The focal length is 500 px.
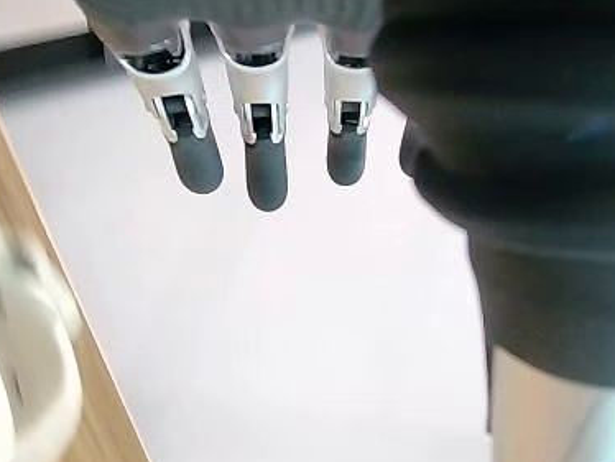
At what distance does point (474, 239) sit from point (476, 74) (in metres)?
0.019

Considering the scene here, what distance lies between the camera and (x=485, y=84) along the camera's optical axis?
47 mm

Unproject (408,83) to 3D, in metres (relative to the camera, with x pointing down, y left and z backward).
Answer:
(-0.015, -0.011, -0.053)

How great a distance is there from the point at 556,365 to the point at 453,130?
0.095 feet

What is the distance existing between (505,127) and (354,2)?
0.033 meters

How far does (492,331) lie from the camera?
0.202ft

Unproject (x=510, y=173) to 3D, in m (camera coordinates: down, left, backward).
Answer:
(-0.006, -0.021, -0.051)

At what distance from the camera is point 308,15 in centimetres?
7.6

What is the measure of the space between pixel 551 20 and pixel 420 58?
0.48 inches

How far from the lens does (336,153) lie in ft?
0.564

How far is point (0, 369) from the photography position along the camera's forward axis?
0.142 m

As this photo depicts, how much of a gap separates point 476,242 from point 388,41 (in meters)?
0.024

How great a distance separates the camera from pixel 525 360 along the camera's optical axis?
0.188ft

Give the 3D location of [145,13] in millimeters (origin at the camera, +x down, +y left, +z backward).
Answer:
(-34, 25, -81)

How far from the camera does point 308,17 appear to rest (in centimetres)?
7.6

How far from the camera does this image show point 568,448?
0.059 metres

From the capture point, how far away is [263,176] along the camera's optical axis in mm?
177
